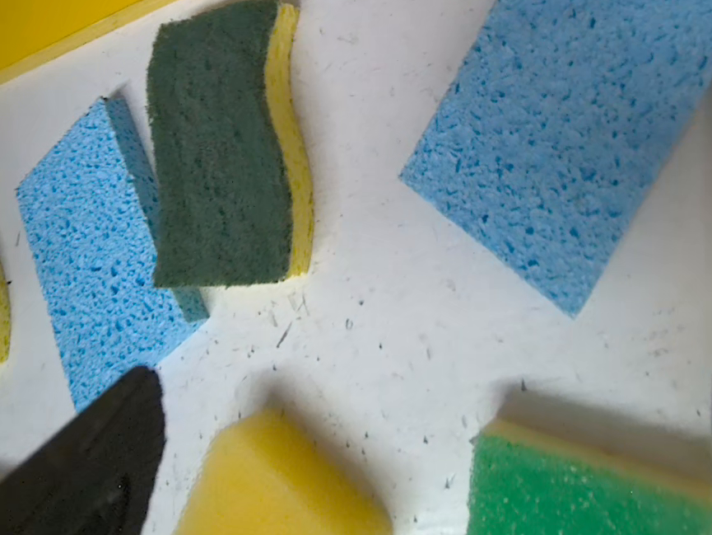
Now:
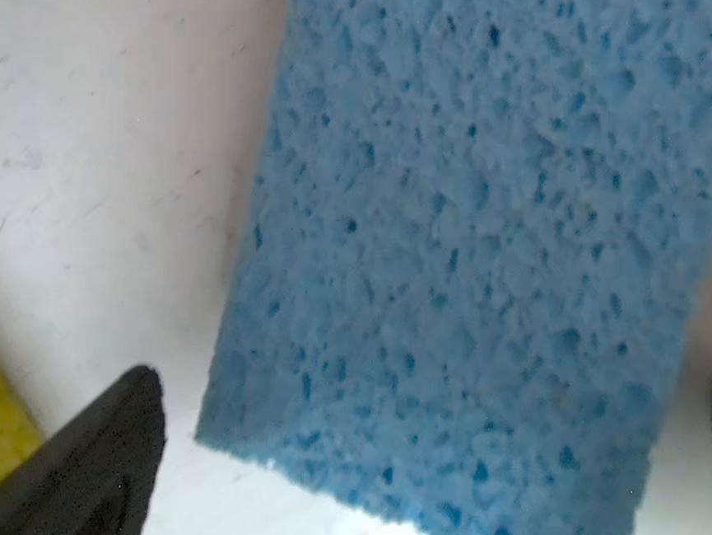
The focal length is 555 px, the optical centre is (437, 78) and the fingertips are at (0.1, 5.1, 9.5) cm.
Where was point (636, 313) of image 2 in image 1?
[626, 167]
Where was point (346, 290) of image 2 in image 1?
[490, 124]
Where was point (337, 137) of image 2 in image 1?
[507, 52]
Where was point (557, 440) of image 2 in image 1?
[571, 221]
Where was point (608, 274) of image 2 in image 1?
[618, 146]
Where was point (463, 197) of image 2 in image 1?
[557, 93]
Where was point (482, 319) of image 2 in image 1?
[551, 153]
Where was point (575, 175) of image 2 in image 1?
[614, 95]
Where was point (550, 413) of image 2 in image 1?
[571, 207]
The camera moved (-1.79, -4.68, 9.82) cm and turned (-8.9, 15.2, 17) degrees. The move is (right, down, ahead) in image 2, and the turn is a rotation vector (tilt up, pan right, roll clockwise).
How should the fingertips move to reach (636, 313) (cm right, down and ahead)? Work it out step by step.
In image 1: (626, 167)
Lens distortion: small
Corrected for the turn = (626, 167) rotated by (8.9, -15.2, -17) degrees = (477, 44)
Shift in y = 44 − 313 = -269 px
Pixels from centre = 44 − 78 = -34 px
Depth = (focal length × move down − pixels from centre × move ahead) ÷ shift = (555 × (-4.68) − (-34) × 9.82) ÷ (-269) = (-2597.4 − (-333.88)) ÷ (-269) = -2263.52 ÷ (-269) = 8.4 cm
Right of the camera ≈ 3.0 cm
Down from the camera ≈ 3.3 cm
Offset = (right, down, depth) − fingertips = (3.0, 3.3, 8.4) − (0.1, 5.1, 9.5) = (2.9, -1.8, -1.1) cm
Between the fingers? no
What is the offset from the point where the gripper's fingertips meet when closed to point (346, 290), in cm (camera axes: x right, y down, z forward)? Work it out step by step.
In image 1: (490, 124)
Lens distortion: small
Corrected for the turn = (490, 124) rotated by (8.9, -15.2, -17) degrees = (342, 43)
Shift in y = 43 − 290 = -247 px
Pixels from centre = 43 − 78 = -35 px
Depth = (focal length × move down − pixels from centre × move ahead) ÷ shift = (555 × (-4.68) − (-35) × 9.82) ÷ (-247) = (-2597.4 − (-343.7)) ÷ (-247) = -2253.7 ÷ (-247) = 9.1 cm
Right of the camera ≈ -1.5 cm
Down from the camera ≈ 3.3 cm
Offset = (right, down, depth) − fingertips = (-1.5, 3.3, 9.1) − (0.1, 5.1, 9.5) = (-1.6, -1.8, -0.4) cm
Between the fingers? maybe
